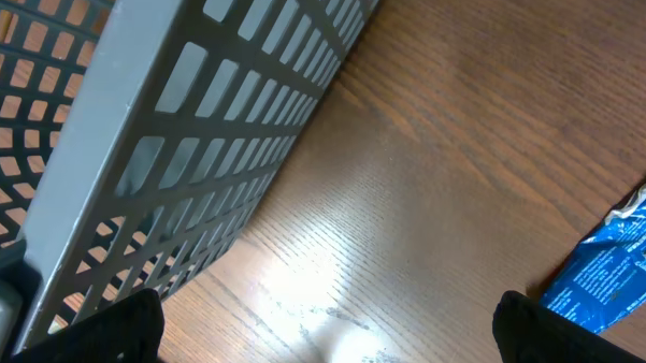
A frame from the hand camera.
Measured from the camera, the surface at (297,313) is 37cm away.
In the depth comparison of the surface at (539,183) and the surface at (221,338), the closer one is the surface at (539,183).
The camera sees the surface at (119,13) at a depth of 9cm.
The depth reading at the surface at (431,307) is 33cm.
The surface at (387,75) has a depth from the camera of 33cm.
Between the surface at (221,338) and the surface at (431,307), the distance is 24cm.
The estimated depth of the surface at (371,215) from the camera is 34cm.
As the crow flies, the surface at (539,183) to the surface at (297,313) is 27cm.
